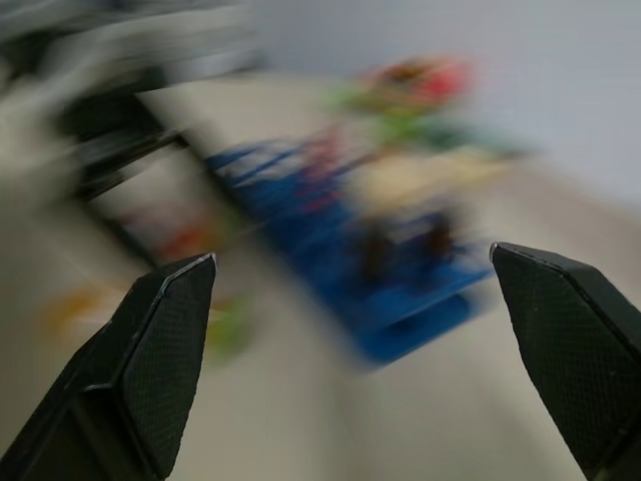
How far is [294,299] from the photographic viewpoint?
288 mm

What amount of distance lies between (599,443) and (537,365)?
0.065 feet

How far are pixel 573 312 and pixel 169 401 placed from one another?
74 millimetres

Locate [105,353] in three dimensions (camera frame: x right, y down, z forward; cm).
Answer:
(-3.2, 1.7, 5.9)

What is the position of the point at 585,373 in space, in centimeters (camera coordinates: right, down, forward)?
(4.6, 2.3, 6.7)

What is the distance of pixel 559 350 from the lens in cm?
7.4

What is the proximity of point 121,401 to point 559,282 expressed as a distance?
0.253 feet

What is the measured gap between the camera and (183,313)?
0.079m

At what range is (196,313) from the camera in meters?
0.087

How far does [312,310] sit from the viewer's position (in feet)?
0.924

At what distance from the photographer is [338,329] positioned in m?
0.266

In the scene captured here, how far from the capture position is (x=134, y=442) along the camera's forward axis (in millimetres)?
61

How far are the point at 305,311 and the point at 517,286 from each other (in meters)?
0.202

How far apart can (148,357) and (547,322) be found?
2.95 inches

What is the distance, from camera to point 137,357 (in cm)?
6.1

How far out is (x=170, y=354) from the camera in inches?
2.81

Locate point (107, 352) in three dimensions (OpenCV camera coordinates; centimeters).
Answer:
(-3.2, 1.7, 6.0)
